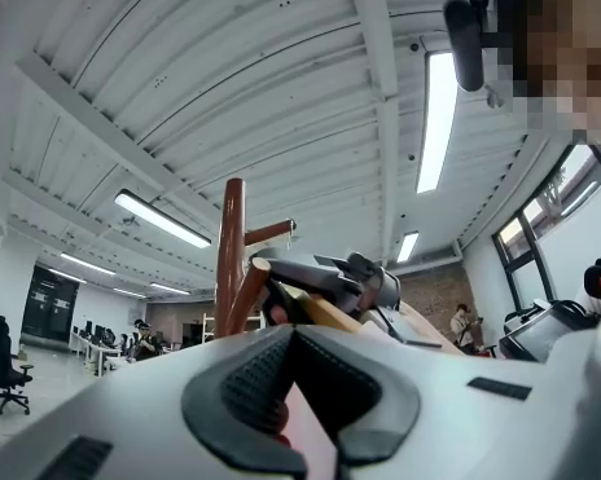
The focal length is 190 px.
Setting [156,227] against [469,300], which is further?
[469,300]

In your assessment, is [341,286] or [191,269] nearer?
[341,286]

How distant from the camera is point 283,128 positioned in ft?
4.39

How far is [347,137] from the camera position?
1442 millimetres

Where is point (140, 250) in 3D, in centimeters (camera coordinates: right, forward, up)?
(-261.7, 265.2, -18.4)

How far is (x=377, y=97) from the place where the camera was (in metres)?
1.02

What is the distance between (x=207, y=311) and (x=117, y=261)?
218.9cm

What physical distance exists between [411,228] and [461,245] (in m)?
1.72

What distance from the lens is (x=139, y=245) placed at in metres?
2.64

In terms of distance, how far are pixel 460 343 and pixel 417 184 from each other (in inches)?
131.40

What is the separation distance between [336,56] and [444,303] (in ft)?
15.08

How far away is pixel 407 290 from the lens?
3.89 m

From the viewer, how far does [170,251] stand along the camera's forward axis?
10.166 feet

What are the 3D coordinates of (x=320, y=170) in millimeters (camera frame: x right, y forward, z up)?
(191, 1764, 656)

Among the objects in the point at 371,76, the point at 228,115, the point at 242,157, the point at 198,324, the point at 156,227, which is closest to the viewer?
the point at 371,76

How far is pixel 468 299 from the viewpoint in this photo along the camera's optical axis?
3380 mm

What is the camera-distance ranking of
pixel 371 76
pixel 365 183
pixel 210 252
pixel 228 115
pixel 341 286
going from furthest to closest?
pixel 210 252 → pixel 365 183 → pixel 228 115 → pixel 371 76 → pixel 341 286

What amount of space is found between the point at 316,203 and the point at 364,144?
0.91m

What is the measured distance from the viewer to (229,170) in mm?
1652

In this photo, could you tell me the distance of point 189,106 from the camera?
3.485ft

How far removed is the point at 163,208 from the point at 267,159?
4.397 ft

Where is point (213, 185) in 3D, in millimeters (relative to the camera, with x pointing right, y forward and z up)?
(-874, 1810, 546)

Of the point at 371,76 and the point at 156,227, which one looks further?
the point at 156,227
